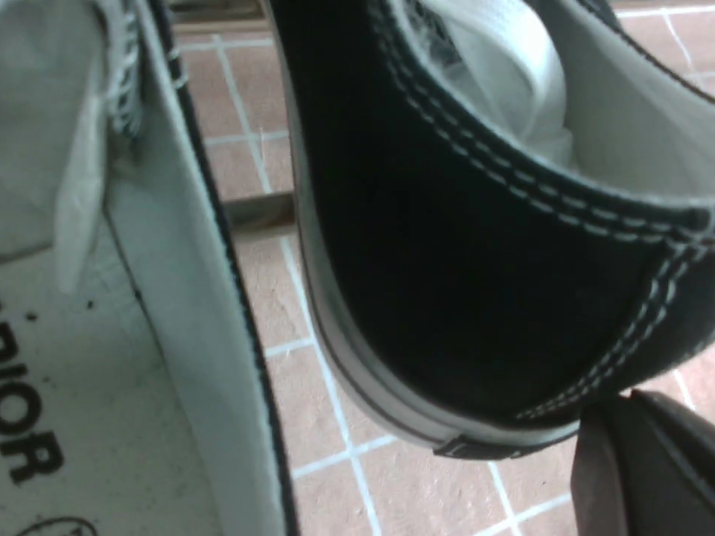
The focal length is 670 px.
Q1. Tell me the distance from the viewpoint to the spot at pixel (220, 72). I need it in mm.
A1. From the viewpoint of this photo, the spot at pixel (220, 72) is 255 millimeters away.

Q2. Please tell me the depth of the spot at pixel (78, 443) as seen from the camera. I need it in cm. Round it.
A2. The distance between the lens and the spot at pixel (78, 443) is 11 centimeters.

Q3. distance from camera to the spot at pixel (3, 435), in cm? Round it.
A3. From the lens, the spot at pixel (3, 435) is about 11 centimeters away.

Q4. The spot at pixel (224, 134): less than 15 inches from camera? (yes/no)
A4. yes

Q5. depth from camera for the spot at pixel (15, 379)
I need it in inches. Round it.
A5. Along the camera's viewing axis, the spot at pixel (15, 379) is 4 inches out.

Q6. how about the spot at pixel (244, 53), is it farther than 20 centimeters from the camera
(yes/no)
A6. yes

